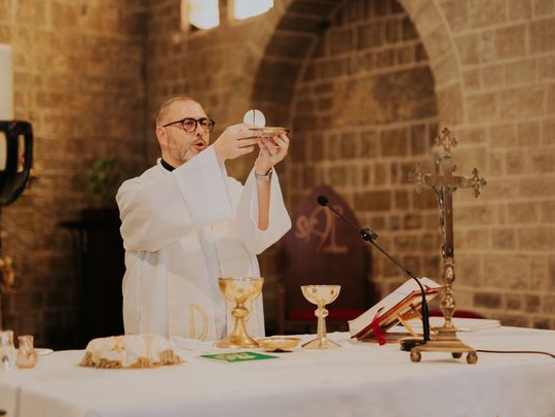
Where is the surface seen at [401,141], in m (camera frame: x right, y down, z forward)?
(1.02, -0.55, 8.07)

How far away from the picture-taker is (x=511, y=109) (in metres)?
6.26

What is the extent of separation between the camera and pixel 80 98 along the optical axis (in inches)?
379

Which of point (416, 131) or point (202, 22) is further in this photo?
point (202, 22)

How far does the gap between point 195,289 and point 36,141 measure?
18.7 feet

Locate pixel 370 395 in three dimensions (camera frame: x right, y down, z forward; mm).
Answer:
(228, 458, 2411)

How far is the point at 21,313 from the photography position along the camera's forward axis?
9.28 metres

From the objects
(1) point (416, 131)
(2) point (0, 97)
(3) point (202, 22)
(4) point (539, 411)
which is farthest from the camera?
(3) point (202, 22)

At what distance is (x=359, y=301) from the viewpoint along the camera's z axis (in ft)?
25.2

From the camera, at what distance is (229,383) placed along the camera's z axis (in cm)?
231

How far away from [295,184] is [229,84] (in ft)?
3.58

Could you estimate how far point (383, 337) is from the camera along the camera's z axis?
3.22 m

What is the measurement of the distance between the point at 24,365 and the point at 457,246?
4.36 m

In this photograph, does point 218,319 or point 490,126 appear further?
point 490,126

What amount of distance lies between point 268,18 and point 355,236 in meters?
2.13

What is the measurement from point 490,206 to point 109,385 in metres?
4.46

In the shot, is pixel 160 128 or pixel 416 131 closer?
pixel 160 128

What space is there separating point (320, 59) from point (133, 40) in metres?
2.23

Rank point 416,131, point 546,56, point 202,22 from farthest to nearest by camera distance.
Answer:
point 202,22 → point 416,131 → point 546,56

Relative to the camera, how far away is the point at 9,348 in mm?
2657

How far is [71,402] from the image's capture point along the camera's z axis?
2.10 metres

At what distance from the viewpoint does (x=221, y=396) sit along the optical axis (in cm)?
217

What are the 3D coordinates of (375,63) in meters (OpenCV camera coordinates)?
(0.83, -1.23, 8.31)
